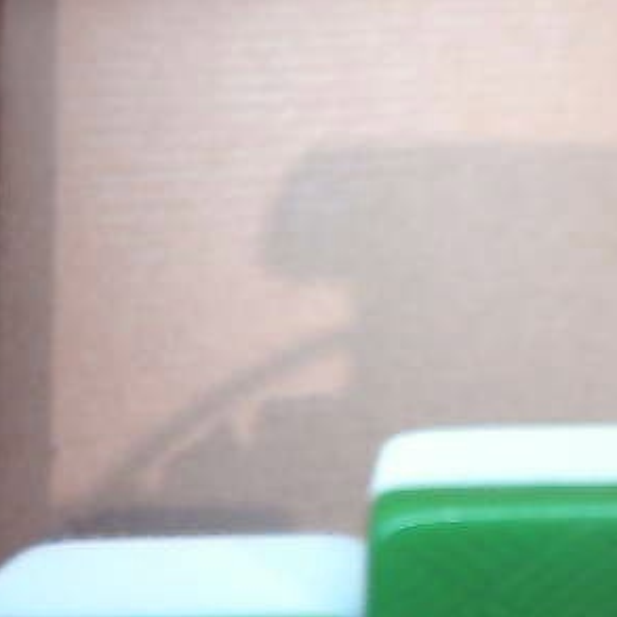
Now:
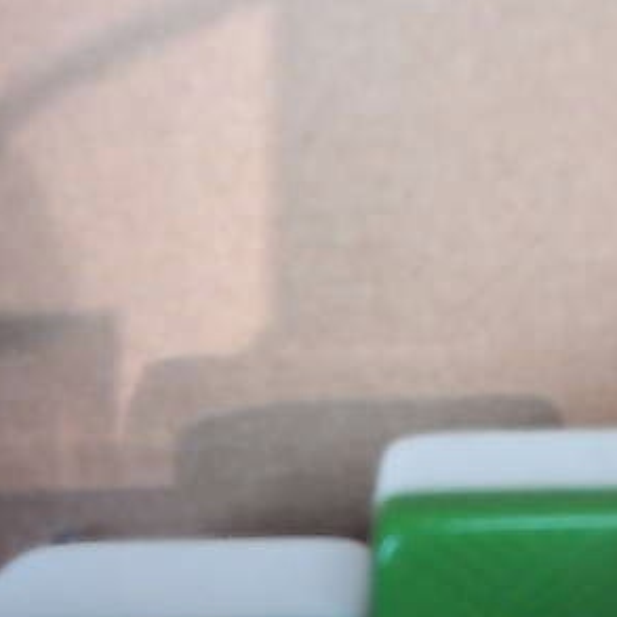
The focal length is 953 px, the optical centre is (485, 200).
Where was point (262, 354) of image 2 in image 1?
[358, 330]
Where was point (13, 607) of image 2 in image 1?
on the gripper
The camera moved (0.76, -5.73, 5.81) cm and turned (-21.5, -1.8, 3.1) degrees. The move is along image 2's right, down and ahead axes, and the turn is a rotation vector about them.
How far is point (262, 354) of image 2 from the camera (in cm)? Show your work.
Match in image 1: (358, 330)
Lens distortion: small
Corrected for the turn = (358, 330) rotated by (21.5, 1.8, -3.1) degrees = (384, -26)
Parallax in y = -26 - 354 = -380 px
Pixels from centre = -26 - 200 = -226 px
Depth = (focal length * move down - pixels from centre * move ahead) / parallax = (953 * (-5.73) - (-226) * 5.81) / (-380) = (-5460.69 - (-1313.06)) / (-380) = -4147.63 / (-380) = 10.9 cm
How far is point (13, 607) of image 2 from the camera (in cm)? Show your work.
Match in image 1: it moves with the camera, so can't triangulate
Estimated depth ≈ 7.1 cm
